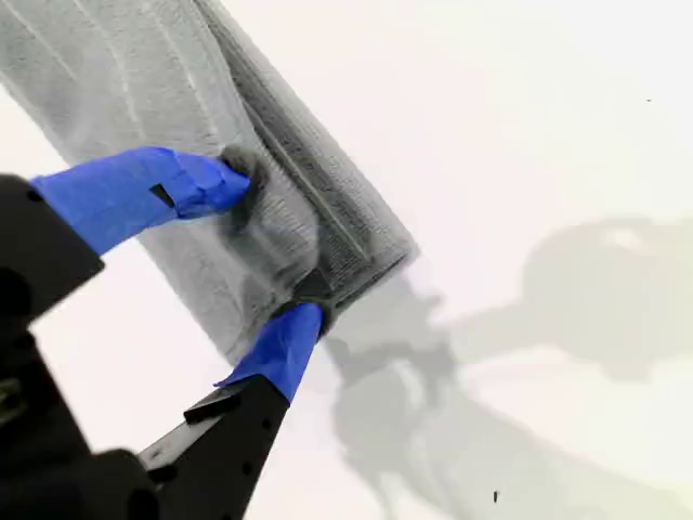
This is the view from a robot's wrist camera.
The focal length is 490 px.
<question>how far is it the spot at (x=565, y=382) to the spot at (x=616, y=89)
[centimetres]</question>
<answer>The spot at (x=616, y=89) lies at a distance from the spot at (x=565, y=382) of about 11 centimetres.</answer>
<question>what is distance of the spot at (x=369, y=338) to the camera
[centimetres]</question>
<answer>In this image, the depth of the spot at (x=369, y=338) is roughly 21 centimetres.</answer>
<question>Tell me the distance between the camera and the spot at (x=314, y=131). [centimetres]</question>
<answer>The camera is separated from the spot at (x=314, y=131) by 18 centimetres.</answer>
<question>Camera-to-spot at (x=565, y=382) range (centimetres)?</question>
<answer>The range from the camera to the spot at (x=565, y=382) is 19 centimetres.</answer>
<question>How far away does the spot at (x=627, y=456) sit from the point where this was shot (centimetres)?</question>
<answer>The photo places the spot at (x=627, y=456) at a depth of 19 centimetres.</answer>
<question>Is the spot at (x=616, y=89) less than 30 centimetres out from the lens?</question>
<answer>yes</answer>
